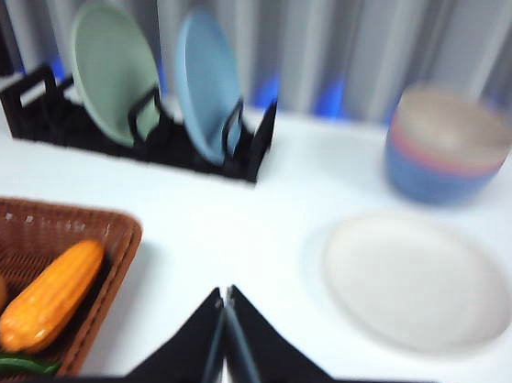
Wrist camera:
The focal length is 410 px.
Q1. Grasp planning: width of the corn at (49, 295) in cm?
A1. 5 cm

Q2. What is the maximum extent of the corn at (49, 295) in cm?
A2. 13 cm

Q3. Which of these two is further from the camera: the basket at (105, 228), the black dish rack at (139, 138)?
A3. The black dish rack

